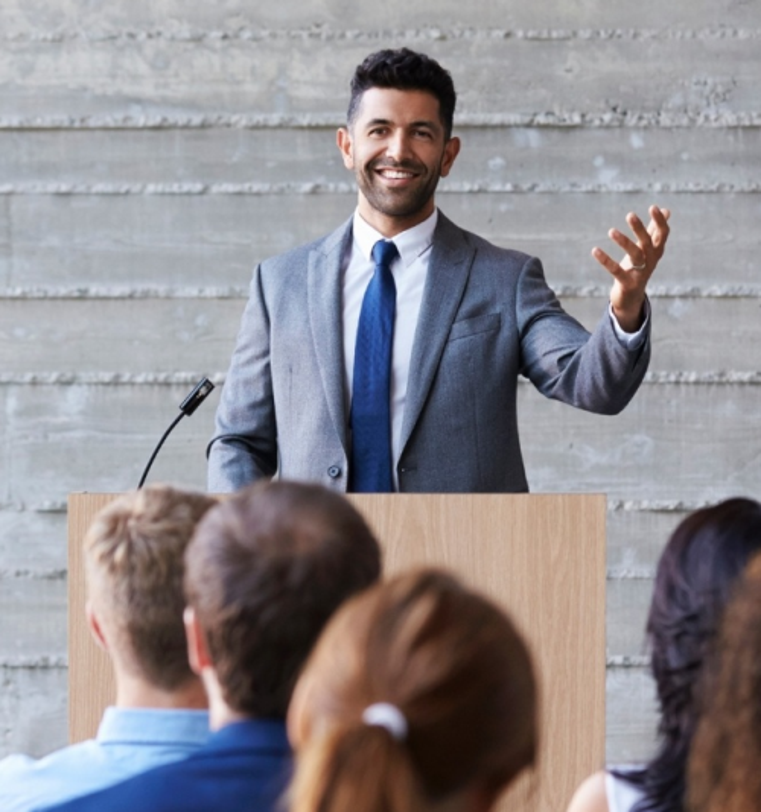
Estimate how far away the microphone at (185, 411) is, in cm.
449.1
